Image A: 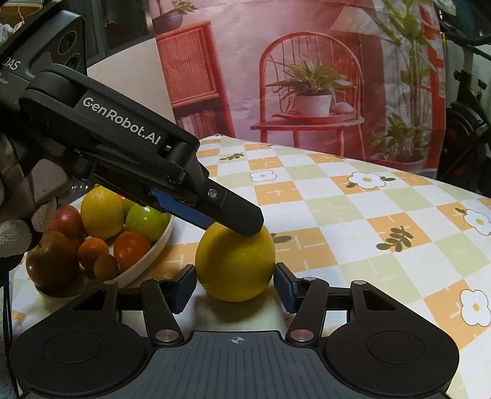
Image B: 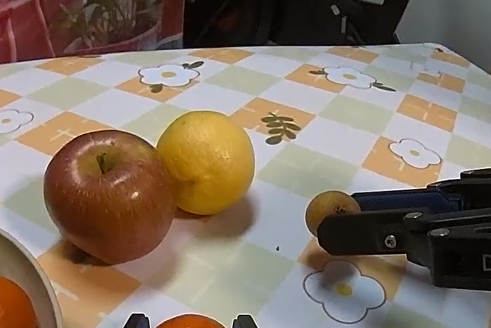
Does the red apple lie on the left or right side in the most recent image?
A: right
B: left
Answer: B
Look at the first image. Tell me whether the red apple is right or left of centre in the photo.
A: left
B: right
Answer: A
